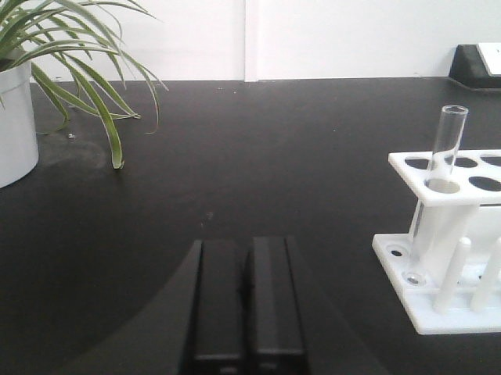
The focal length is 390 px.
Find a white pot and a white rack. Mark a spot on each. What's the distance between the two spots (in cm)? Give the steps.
White pot: at (14, 126), depth ~ 43.9 cm
White rack: at (477, 198), depth ~ 27.1 cm
Gap in the image plane ~ 42.6 cm
Depth gap = 43.9 - 27.1 = 16.8 cm
Total distance = sqrt(gap in the image plane**2 + depth gap**2) = sqrt(42.6**2 + 16.8**2) = 45.8 cm
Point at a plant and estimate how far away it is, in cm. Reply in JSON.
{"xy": [79, 47], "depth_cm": 43.9}
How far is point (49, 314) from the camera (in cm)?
29.8
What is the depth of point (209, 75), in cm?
82.6
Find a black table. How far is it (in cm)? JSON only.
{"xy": [258, 156], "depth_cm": 52.4}
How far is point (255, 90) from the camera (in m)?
0.77
